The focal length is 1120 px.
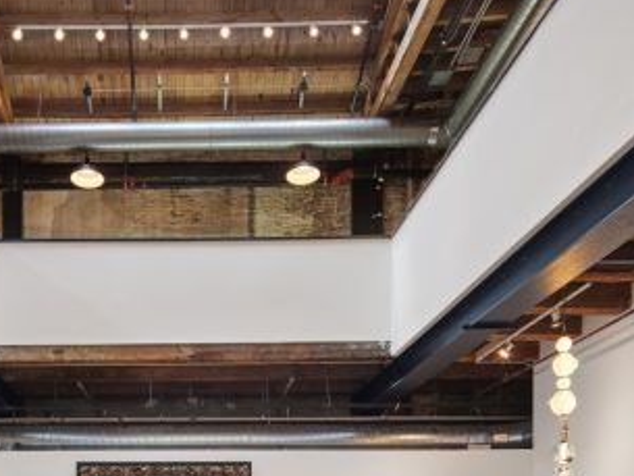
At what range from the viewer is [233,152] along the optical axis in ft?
42.1

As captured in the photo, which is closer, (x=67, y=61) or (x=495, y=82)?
(x=495, y=82)

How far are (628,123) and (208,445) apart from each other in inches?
310

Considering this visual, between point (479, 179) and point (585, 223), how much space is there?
1706mm

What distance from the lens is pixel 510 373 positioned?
12.6 meters

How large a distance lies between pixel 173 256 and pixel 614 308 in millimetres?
4127

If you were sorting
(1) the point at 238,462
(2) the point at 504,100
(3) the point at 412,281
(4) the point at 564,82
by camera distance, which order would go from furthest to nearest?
(1) the point at 238,462 > (3) the point at 412,281 > (2) the point at 504,100 > (4) the point at 564,82

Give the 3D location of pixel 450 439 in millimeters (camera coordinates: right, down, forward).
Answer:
(1493, 2282, 12770)

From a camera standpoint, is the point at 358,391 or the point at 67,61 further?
the point at 358,391

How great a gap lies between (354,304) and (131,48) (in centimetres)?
328

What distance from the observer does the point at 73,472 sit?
1157 cm

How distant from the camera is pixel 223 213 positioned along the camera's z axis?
13.4m

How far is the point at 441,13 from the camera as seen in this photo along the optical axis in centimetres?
1059

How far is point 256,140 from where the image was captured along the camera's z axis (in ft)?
38.0

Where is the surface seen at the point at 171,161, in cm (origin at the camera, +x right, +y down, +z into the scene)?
(-171, -90, 1312)

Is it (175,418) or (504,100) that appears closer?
(504,100)

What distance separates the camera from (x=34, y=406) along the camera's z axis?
45.0 ft

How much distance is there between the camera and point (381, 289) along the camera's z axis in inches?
434

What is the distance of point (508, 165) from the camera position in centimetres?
716

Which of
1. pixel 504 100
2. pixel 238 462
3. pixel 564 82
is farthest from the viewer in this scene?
pixel 238 462

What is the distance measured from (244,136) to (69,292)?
2402 mm

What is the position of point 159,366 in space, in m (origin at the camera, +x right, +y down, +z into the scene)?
(-1.69, 1.38, 11.87)

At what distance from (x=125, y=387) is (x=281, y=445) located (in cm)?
234
